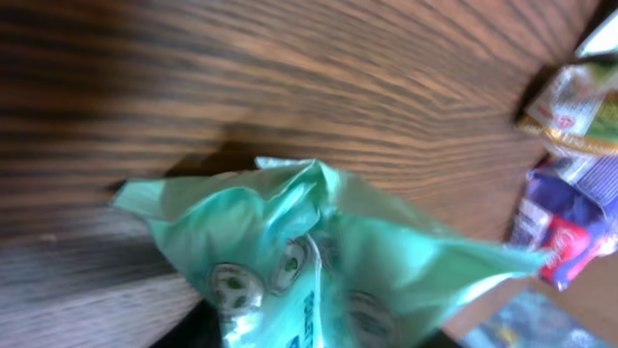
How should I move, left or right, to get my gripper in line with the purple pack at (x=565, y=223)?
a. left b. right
b.
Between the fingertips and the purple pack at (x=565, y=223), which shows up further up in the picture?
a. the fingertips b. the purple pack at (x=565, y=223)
b.
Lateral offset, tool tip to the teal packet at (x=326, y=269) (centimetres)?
right 0.5 centimetres
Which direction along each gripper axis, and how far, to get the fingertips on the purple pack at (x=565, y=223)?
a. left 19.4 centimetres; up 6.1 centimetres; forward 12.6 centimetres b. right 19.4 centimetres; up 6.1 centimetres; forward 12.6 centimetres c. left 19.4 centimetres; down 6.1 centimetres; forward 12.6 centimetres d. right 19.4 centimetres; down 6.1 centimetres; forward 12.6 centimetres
d.
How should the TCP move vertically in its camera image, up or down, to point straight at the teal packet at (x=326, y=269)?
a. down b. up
b.
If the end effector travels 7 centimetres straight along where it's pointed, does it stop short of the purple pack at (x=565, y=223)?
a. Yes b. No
a.
